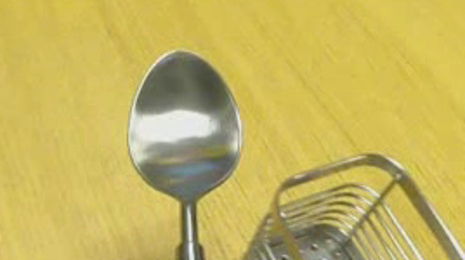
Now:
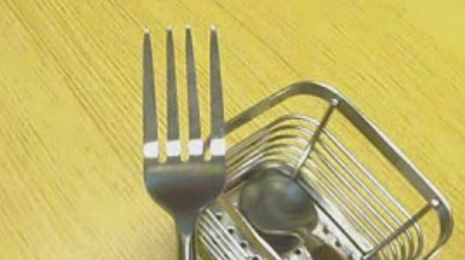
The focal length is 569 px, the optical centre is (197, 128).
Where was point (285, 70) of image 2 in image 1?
[352, 148]
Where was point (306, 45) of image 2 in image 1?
[374, 132]
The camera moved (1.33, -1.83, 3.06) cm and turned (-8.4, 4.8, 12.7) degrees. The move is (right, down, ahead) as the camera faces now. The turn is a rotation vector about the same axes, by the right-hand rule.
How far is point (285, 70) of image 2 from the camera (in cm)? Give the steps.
Same point in image 1: (352, 148)
Lens distortion: too large to triangulate
Depth by eye: about 35.5 cm
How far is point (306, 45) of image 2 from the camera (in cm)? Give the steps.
Same point in image 1: (374, 132)
Lens distortion: too large to triangulate
Depth by eye: about 36.8 cm
